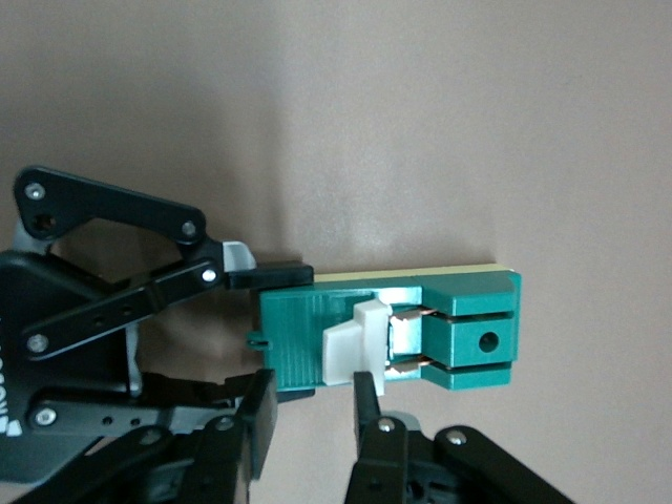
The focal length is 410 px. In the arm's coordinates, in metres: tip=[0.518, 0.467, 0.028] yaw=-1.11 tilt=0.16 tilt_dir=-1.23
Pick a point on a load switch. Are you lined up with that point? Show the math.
Load switch: pixel (299, 331)
Spot straight below the gripper: (309, 390)
Gap right in the image ≈ -0.003 m
Gap up in the image ≈ 0.027 m
Image right, in the arm's axes = (cos(yaw), sin(yaw)) = (cos(-1.11), sin(-1.11)) = (0.445, -0.896)
Image up, in the arm's axes = (-sin(yaw), cos(yaw)) = (0.896, 0.445)
Move = gap right × image right + gap up × image up = -0.003 × (0.445, -0.896) + 0.027 × (0.896, 0.445) = (0.023, 0.015) m
Goal = tip + move = (0.518, 0.467) + (0.023, 0.015) = (0.541, 0.482) m
Distance to move = √(0.023² + 0.015²) = 0.027 m
Lined up (within 0.02 m)? 0.027 ≥ 0.02, so no
